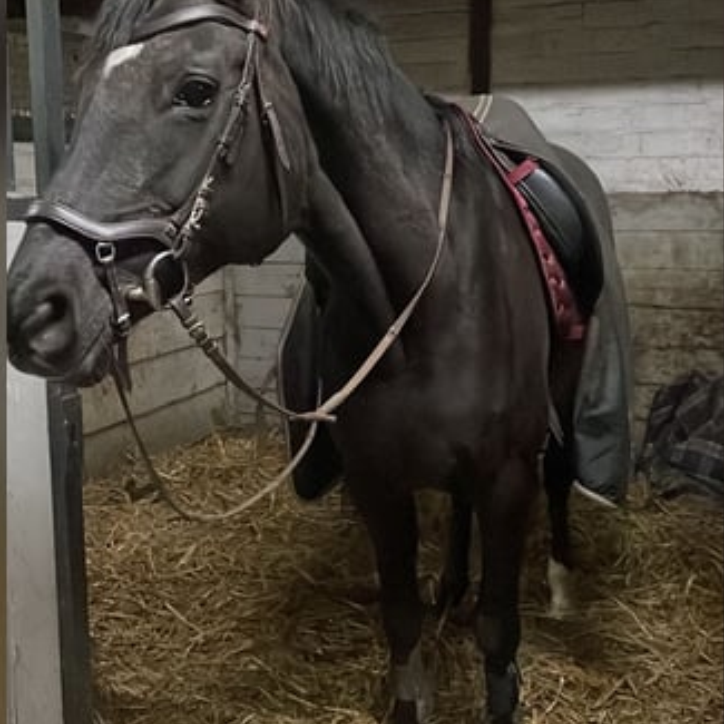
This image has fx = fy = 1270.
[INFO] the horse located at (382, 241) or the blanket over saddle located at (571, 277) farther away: the blanket over saddle
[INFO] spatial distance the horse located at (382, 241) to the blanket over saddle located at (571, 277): 86.7 centimeters
